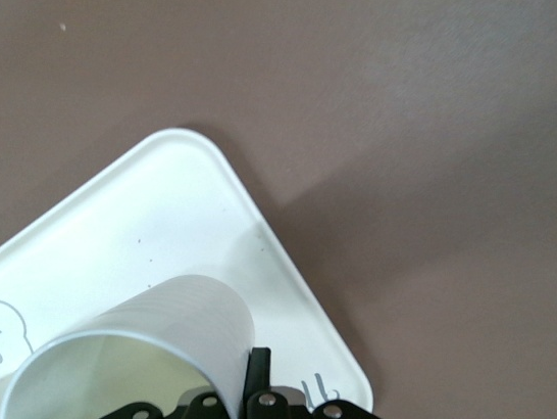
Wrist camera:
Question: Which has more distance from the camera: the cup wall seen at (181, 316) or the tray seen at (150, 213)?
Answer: tray

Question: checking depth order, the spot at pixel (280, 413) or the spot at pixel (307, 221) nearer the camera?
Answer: spot at pixel (280, 413)

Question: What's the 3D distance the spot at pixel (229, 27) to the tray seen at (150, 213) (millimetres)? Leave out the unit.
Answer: 120

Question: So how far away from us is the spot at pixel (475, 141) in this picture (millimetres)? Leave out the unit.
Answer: 222

